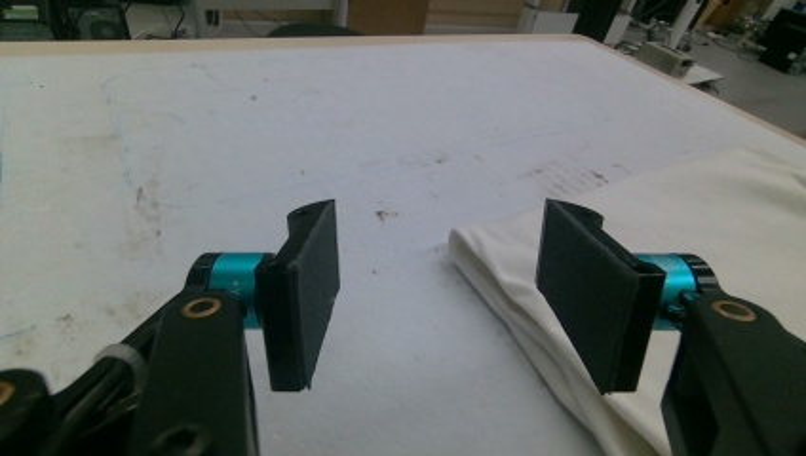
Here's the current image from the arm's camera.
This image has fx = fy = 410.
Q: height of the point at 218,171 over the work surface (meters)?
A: 0.000 m
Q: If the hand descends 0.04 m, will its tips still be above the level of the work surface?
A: yes
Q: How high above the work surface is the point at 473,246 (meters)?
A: 0.018 m
